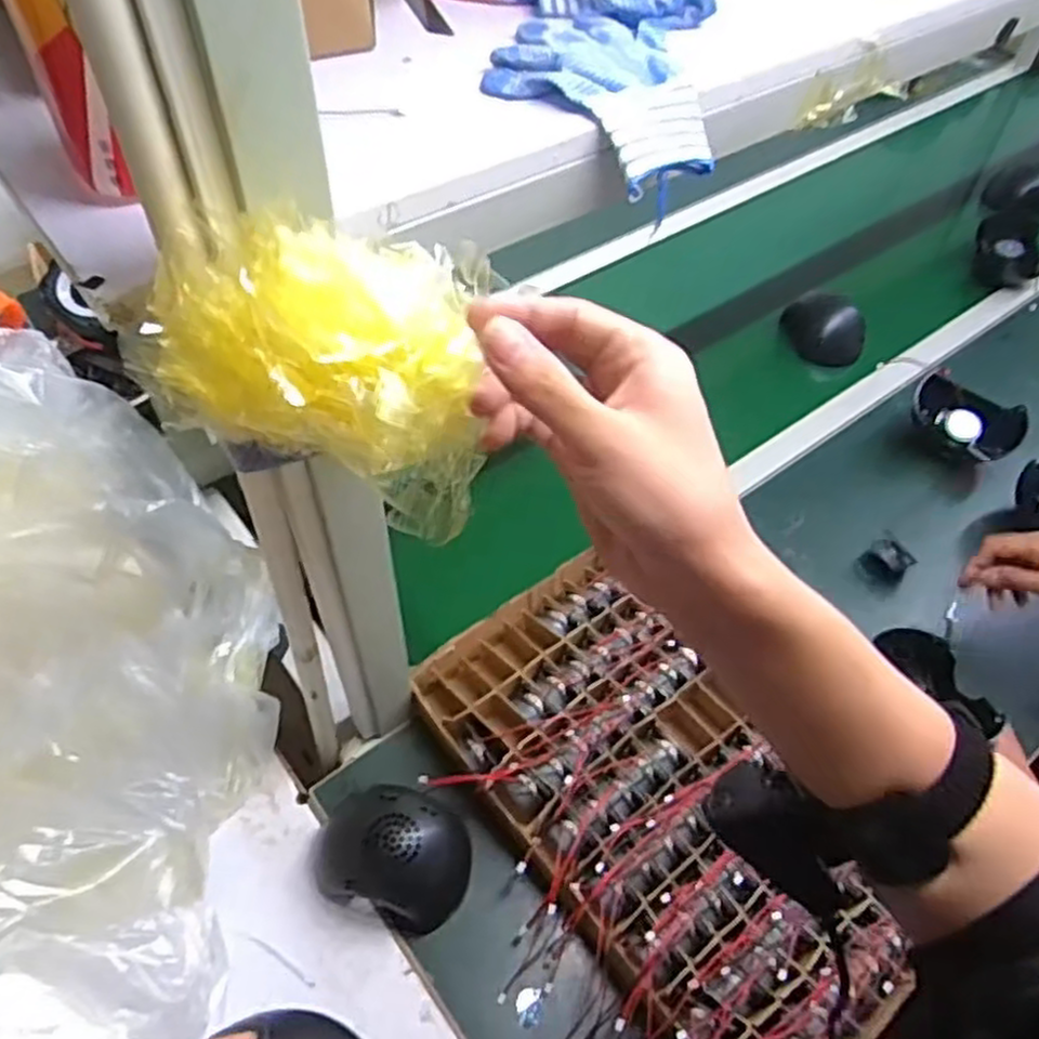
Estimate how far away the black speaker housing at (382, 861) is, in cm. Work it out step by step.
Opposite edges: (312, 860), (472, 860)
Actual size ≈ 13.2 cm
Apparent size = 472 - 312 = 160 px
Focal length ≈ 800 px
Depth = focal length * actual size / apparent size = 800 * 13.2 / 160 = 66.0 cm
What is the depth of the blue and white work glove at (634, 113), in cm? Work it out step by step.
Opposite edges: (480, 91), (696, 91)
Actual size ≈ 14.1 cm
Apparent size = 696 - 480 = 216 px
Depth = focal length * actual size / apparent size = 800 * 14.1 / 216 = 52.2 cm
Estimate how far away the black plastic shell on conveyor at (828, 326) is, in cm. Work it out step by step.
Opposite edges: (779, 329), (866, 329)
Actual size ≈ 12.2 cm
Apparent size = 866 - 779 = 87 px
Depth = focal length * actual size / apparent size = 800 * 12.2 / 87 = 112.2 cm
